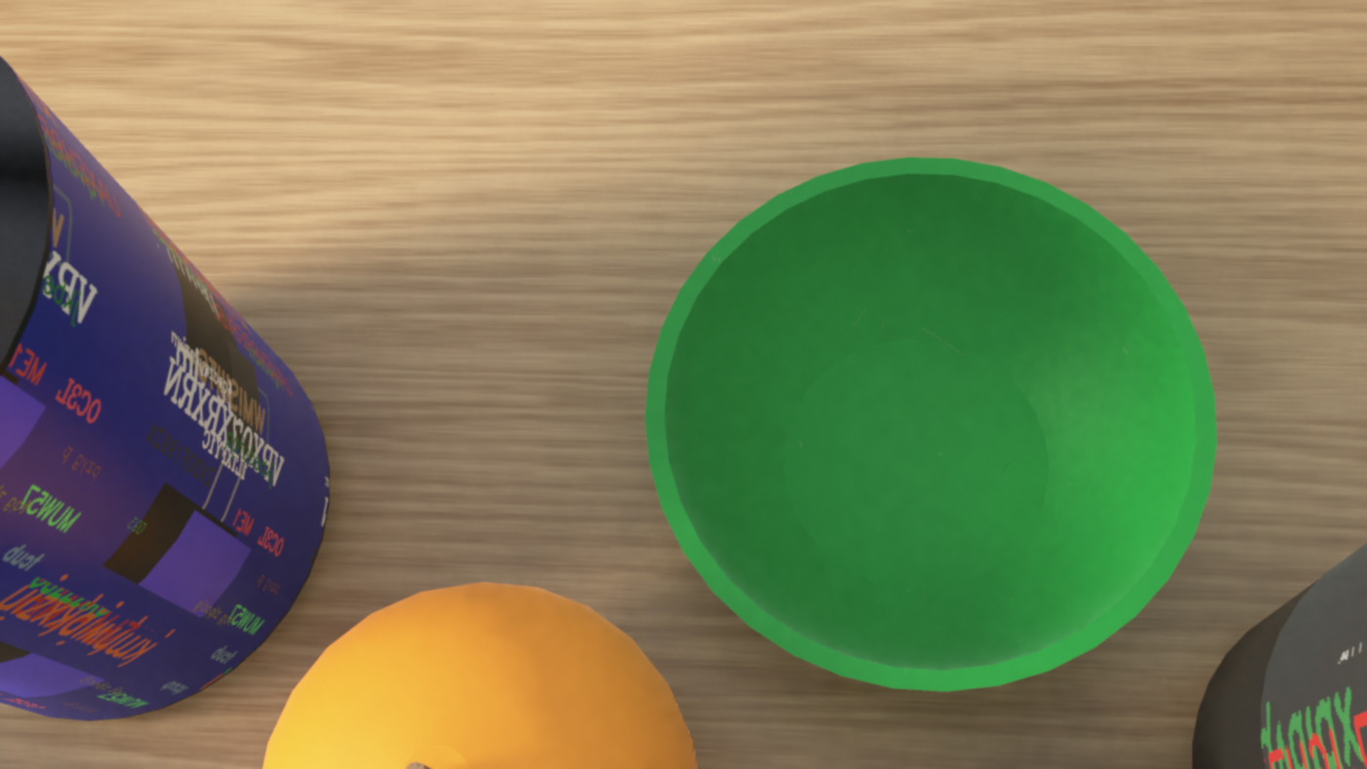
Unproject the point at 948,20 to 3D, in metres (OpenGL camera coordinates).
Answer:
(0.050, 0.069, -0.287)

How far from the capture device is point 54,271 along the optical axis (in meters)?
0.167

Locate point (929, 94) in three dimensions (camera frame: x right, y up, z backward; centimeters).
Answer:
(4.6, 5.4, -28.2)

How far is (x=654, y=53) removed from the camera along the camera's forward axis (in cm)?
29.0

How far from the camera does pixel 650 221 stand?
0.912 feet

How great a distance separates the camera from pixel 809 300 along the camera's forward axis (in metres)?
0.257

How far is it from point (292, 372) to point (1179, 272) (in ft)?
0.516

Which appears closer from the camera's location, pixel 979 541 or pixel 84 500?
pixel 84 500

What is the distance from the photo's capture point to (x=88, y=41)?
0.303 metres

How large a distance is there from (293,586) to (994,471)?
4.66 inches

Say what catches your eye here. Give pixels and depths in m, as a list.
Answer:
- bowl (931, 424): 0.256 m

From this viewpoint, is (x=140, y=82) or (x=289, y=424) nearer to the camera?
(x=289, y=424)

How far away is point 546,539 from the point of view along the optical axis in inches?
10.18

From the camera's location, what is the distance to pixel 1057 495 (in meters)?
0.248

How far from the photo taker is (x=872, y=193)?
0.246 m

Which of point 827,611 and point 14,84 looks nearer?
point 14,84

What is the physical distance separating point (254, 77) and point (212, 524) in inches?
4.49

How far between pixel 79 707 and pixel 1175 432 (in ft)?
0.575
